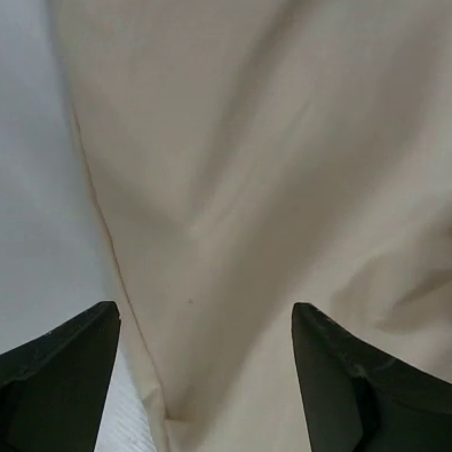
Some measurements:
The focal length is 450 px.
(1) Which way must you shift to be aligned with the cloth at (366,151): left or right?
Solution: right
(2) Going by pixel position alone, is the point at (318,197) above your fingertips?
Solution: yes
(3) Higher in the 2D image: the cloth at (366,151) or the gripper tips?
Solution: the cloth at (366,151)
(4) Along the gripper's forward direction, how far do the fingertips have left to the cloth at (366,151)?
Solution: around 4.5 inches
